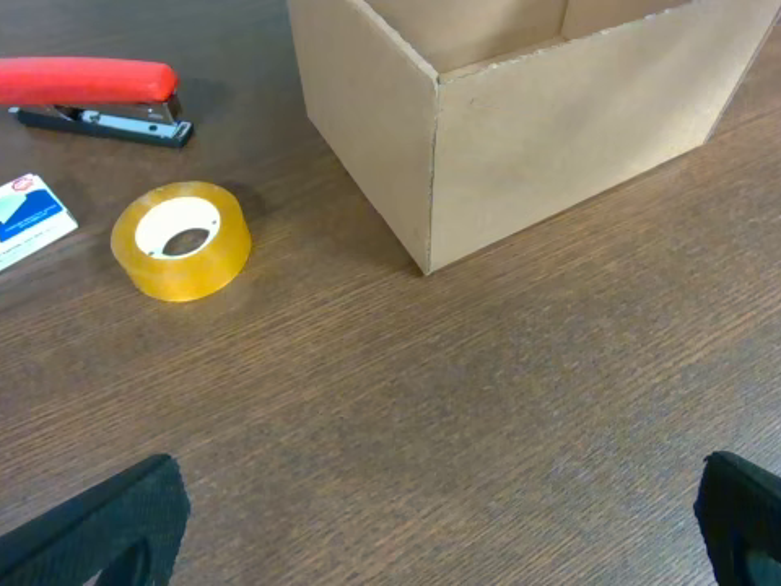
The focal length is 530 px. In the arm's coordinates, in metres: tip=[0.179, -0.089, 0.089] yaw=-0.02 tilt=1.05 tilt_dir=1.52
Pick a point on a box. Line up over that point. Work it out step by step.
Box: at (12, 220)
Where the gripper would land: (427, 561)
Gap right in the picture ~ -0.188 m
Gap up in the picture ~ 0.130 m
Picture right, in the arm's axes = (cos(yaw), sin(yaw)) = (cos(-0.02), sin(-0.02)) = (1.000, -0.020)
Picture up, in the arm's axes = (-sin(yaw), cos(yaw)) = (0.020, 1.000)
Move = gap right * picture right + gap up * picture up = -0.188 * (1.000, -0.020) + 0.130 * (0.020, 1.000) = (-0.185, 0.134) m
New position = tip + move = (0.179, -0.089) + (-0.185, 0.134) = (-0.006, 0.045) m
Length of the move = sqrt((-0.185)**2 + 0.134**2) = 0.228 m
Lined up to begin with (within 0.02 m)? 0.228 >= 0.02, so no
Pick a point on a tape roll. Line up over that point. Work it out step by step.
Tape roll: at (192, 209)
Where the gripper would land: (427, 561)
Gap right in the picture ~ -0.114 m
Gap up in the picture ~ 0.144 m
Picture right, in the arm's axes = (cos(yaw), sin(yaw)) = (cos(-0.02), sin(-0.02)) = (1.000, -0.020)
Picture up, in the arm's axes = (-sin(yaw), cos(yaw)) = (0.020, 1.000)
Move = gap right * picture right + gap up * picture up = -0.114 * (1.000, -0.020) + 0.144 * (0.020, 1.000) = (-0.111, 0.146) m
New position = tip + move = (0.179, -0.089) + (-0.111, 0.146) = (0.068, 0.057) m
Length of the move = sqrt((-0.111)**2 + 0.146**2) = 0.183 m
Lined up to begin with (within 0.02 m)? 0.183 >= 0.02, so no
